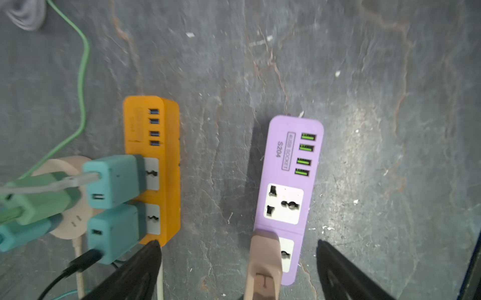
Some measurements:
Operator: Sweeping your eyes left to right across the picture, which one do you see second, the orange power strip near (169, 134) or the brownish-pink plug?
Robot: The brownish-pink plug.
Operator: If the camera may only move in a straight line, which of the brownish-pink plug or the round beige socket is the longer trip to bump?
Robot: The round beige socket.
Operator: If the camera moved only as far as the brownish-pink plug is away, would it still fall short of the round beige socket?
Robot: Yes.
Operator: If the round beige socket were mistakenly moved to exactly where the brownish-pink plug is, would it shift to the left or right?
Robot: Right.
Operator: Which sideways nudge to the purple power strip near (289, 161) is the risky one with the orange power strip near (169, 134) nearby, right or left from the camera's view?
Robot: Left.
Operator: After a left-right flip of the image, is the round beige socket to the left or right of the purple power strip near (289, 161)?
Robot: Right.
